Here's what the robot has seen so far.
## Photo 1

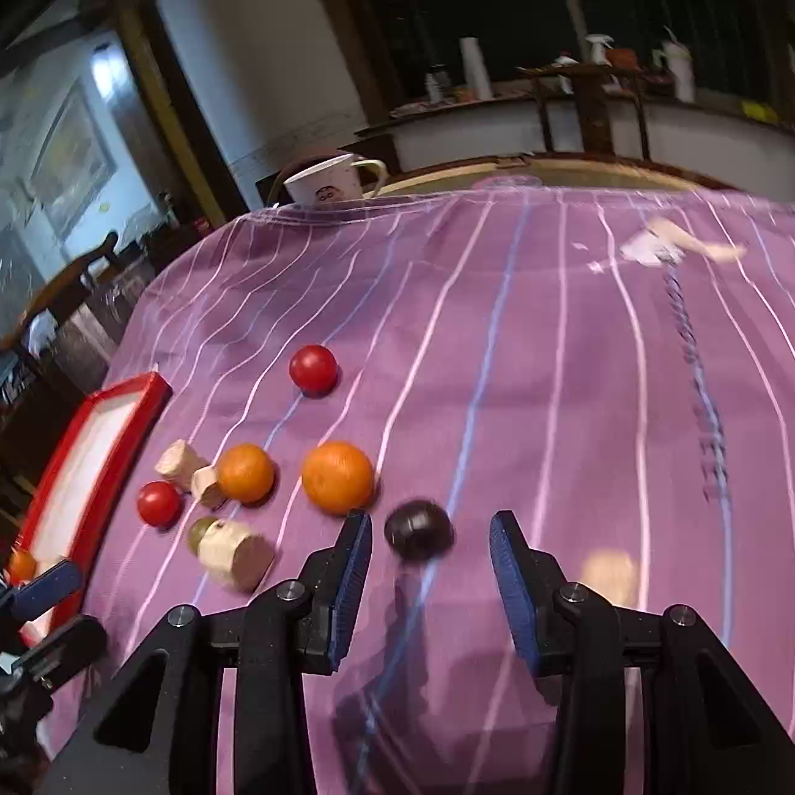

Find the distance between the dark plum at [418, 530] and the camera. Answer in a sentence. The distance from the camera to the dark plum at [418, 530] is 14.7 centimeters.
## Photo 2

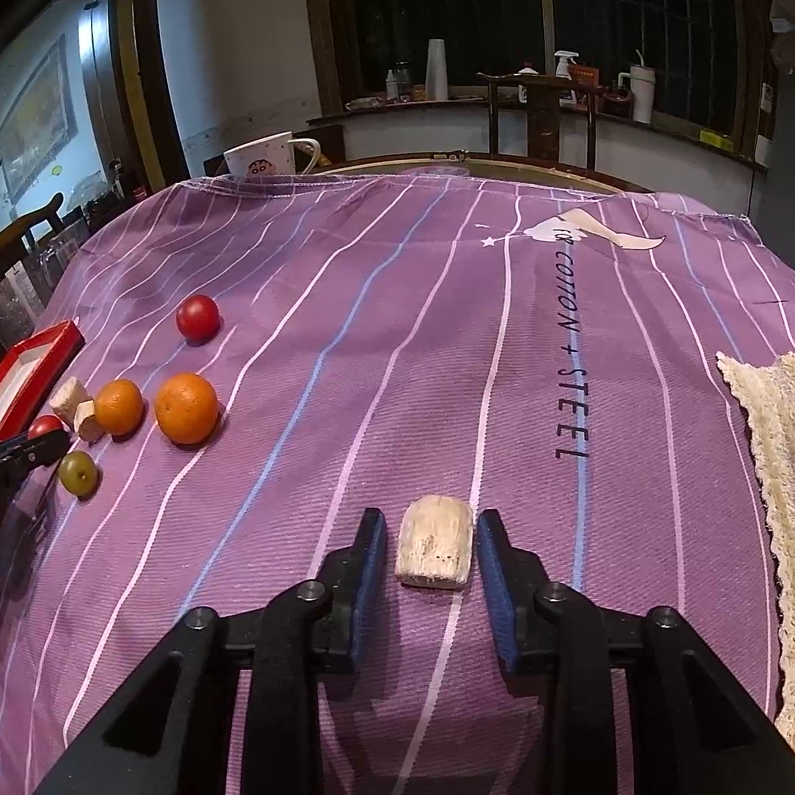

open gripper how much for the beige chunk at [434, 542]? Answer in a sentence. The physical width of the beige chunk at [434, 542] comes out to 2.3 centimeters.
